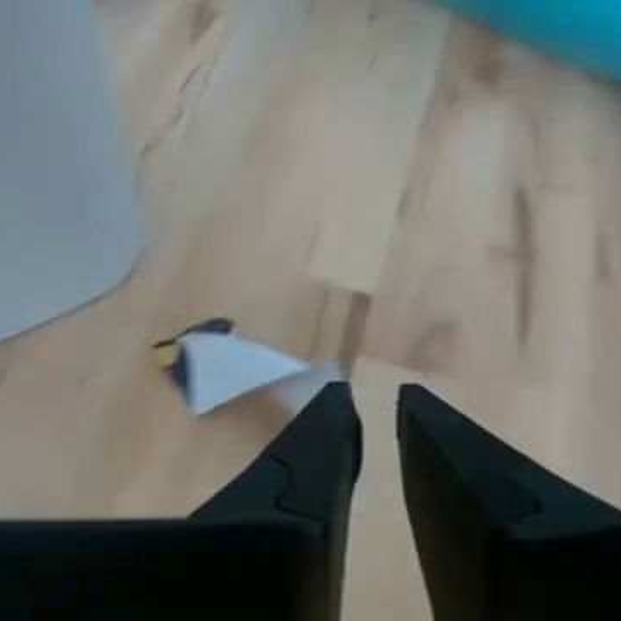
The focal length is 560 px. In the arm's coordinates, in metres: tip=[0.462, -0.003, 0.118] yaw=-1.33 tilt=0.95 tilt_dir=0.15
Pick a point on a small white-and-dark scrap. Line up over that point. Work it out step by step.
Small white-and-dark scrap: pixel (225, 366)
Where the gripper would land: (321, 539)
Gap right in the image ~ -0.040 m
Gap up in the image ~ 0.063 m
Image right, in the arm's axes = (cos(yaw), sin(yaw)) = (cos(-1.33), sin(-1.33)) = (0.238, -0.971)
Image up, in the arm's axes = (-sin(yaw), cos(yaw)) = (0.971, 0.238)
Move = gap right * image right + gap up * image up = -0.040 * (0.238, -0.971) + 0.063 * (0.971, 0.238) = (0.052, 0.054) m
New position = tip + move = (0.462, -0.003) + (0.052, 0.054) = (0.514, 0.051) m
Distance to move = sqrt(0.052**2 + 0.054**2) = 0.075 m
Lined up before moving (within 0.02 m)? 0.075 >= 0.02, so no
